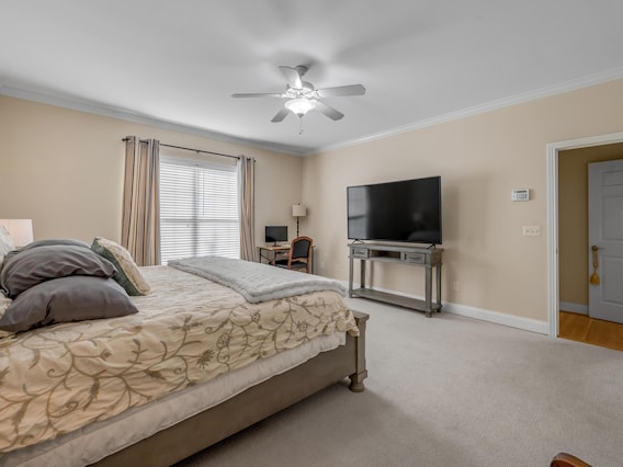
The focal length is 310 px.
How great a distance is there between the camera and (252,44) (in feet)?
8.25

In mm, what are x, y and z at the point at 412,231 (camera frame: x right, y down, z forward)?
(1383, -21, 4134)

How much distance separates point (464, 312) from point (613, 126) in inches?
97.4

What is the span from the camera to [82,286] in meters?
1.38

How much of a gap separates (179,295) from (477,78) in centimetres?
333

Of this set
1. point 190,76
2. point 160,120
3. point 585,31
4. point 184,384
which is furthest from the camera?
point 160,120

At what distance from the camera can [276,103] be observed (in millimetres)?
3733

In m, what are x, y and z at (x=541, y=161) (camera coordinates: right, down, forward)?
(2.49, -0.78, 3.27)

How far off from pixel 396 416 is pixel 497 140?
3.29 metres

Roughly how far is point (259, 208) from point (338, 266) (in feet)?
5.90

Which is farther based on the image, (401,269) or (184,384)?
(401,269)

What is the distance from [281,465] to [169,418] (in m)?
0.60

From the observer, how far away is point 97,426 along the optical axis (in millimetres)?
1180

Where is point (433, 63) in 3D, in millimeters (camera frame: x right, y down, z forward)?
(1109, -1543, 2748)

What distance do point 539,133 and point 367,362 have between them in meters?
3.05

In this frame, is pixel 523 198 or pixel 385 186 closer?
pixel 523 198

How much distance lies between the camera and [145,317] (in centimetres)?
142

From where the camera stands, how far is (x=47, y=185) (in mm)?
3636

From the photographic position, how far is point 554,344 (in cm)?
297

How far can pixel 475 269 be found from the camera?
3.82 meters

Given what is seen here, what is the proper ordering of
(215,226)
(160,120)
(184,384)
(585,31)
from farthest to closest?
1. (215,226)
2. (160,120)
3. (585,31)
4. (184,384)

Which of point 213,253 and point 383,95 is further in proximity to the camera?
point 213,253

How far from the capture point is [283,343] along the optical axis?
1.73 meters
